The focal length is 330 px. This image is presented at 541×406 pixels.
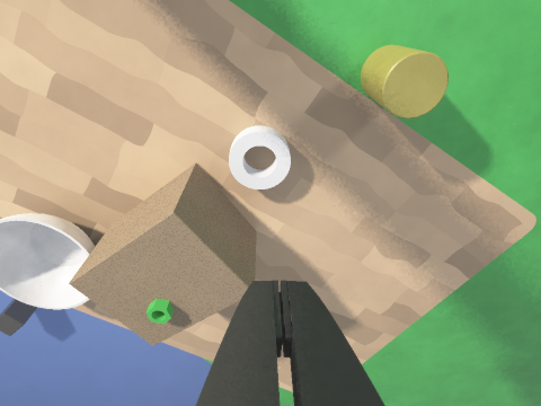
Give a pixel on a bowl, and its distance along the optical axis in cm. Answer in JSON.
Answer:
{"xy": [34, 258], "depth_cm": 37.0}

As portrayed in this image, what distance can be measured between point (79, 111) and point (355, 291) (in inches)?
14.43

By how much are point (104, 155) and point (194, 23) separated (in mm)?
153

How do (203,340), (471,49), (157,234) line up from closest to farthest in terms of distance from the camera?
(157,234) → (471,49) → (203,340)

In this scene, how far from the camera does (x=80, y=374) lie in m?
1.986

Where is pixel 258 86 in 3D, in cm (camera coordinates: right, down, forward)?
(-1.1, -10.4, 28.9)

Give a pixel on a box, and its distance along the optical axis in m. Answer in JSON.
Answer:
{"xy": [171, 257], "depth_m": 0.262}

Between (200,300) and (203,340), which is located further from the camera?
(203,340)

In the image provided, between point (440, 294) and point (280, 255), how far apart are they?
213mm

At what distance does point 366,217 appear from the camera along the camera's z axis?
0.360 meters

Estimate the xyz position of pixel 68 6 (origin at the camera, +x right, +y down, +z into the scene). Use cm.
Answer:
(-16.2, -15.8, 25.5)

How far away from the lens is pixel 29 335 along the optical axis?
1799 mm

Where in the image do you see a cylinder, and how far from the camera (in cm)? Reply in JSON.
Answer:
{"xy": [405, 80], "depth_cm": 23.1}

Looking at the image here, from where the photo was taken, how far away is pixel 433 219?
0.363m

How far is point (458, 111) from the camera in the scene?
0.304 metres

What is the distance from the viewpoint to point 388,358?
0.483 metres

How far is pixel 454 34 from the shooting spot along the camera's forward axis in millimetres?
273

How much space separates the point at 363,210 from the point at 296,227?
0.074m

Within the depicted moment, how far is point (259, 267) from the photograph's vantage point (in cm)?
39.3

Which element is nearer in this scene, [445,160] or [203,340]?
[445,160]

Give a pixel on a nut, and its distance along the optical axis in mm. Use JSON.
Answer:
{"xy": [158, 315], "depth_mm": 288}
